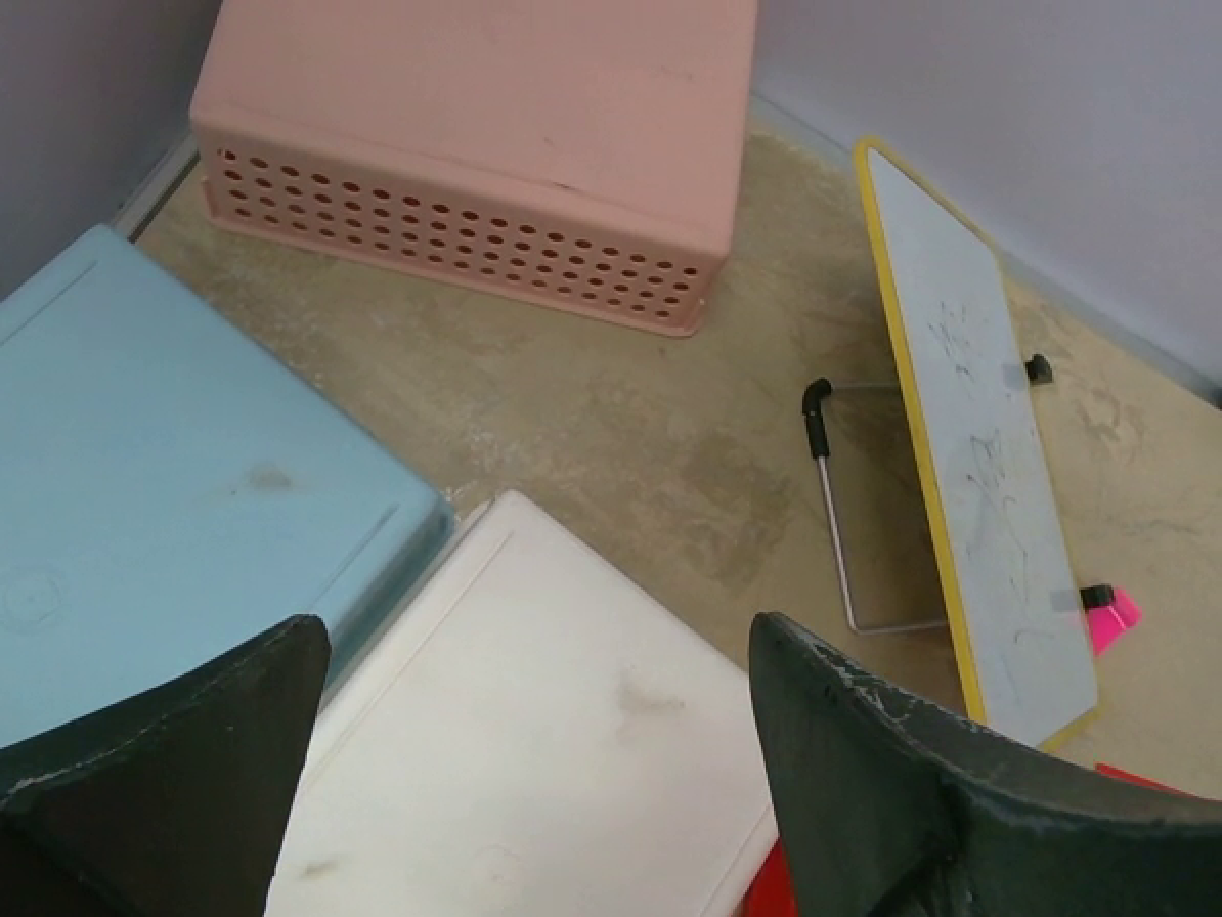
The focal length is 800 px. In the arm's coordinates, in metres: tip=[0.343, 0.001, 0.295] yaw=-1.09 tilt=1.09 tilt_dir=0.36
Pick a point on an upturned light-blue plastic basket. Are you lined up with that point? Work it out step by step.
Upturned light-blue plastic basket: pixel (99, 514)
Going straight down, the gripper lands at: (453, 669)
Offset right in the picture ≈ -0.143 m
Offset up in the picture ≈ 0.059 m
Picture right, in the arm's axes = (cos(yaw), sin(yaw)) = (cos(-1.09), sin(-1.09)) = (0.462, -0.887)
Picture up, in the arm's axes = (-sin(yaw), cos(yaw)) = (0.887, 0.462)
Move = offset right · picture right + offset up · picture up = -0.143 · (0.462, -0.887) + 0.059 · (0.887, 0.462) = (-0.014, 0.154) m
New position = tip + move = (0.343, 0.001) + (-0.014, 0.154) = (0.329, 0.155) m
Length of the move = √((-0.014)² + 0.154²) = 0.155 m
Lined up (within 0.02 m)? 0.155 ≥ 0.02, so no
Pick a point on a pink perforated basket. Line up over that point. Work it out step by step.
Pink perforated basket: pixel (477, 142)
Going straight down, the gripper lands at: (453, 669)
Offset right in the picture ≈ 0.003 m
Offset up in the picture ≈ 0.251 m
Picture right, in the arm's axes = (cos(yaw), sin(yaw)) = (cos(-1.09), sin(-1.09)) = (0.462, -0.887)
Picture up, in the arm's axes = (-sin(yaw), cos(yaw)) = (0.887, 0.462)
Move = offset right · picture right + offset up · picture up = 0.003 · (0.462, -0.887) + 0.251 · (0.887, 0.462) = (0.224, 0.113) m
New position = tip + move = (0.343, 0.001) + (0.224, 0.113) = (0.567, 0.114) m
Length of the move = √(0.224² + 0.113²) = 0.251 m
Lined up before moving (within 0.02 m)? 0.251 ≥ 0.02, so no
